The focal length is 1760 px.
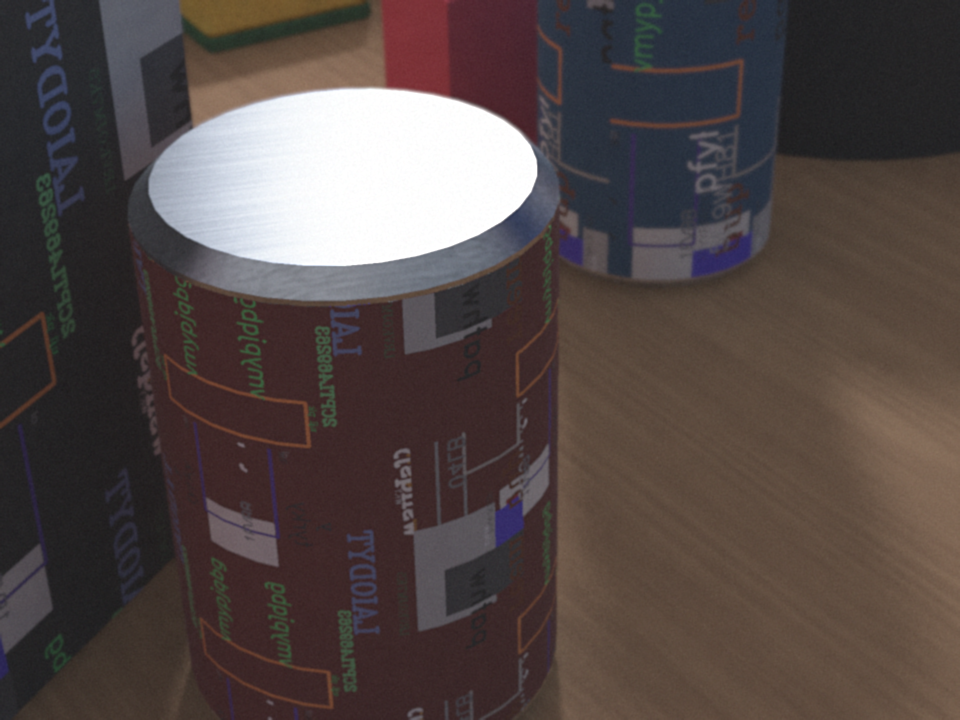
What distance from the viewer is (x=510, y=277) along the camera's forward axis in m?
0.284

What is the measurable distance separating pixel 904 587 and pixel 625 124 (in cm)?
14.4

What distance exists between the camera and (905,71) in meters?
0.527

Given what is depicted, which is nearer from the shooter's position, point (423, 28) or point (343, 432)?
point (343, 432)

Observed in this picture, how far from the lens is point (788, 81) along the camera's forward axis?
0.534 metres

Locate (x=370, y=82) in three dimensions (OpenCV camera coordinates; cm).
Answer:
(-3.7, -9.5, 60.1)

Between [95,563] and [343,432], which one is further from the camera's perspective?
[95,563]

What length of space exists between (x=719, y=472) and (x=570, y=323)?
0.074 metres

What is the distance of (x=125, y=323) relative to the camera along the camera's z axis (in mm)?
348

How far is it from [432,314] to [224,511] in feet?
0.182

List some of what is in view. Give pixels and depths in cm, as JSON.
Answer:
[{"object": "can", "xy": [357, 404], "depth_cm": 28.2}]

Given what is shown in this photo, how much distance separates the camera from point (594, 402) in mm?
435

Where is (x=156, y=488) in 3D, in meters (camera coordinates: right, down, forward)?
(-0.069, 0.027, 0.373)

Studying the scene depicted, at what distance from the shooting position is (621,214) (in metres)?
0.467

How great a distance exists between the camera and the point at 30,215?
31.4 centimetres

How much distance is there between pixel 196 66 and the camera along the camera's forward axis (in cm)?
61.5

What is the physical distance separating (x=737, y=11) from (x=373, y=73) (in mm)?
197

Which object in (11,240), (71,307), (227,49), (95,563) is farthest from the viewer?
(227,49)
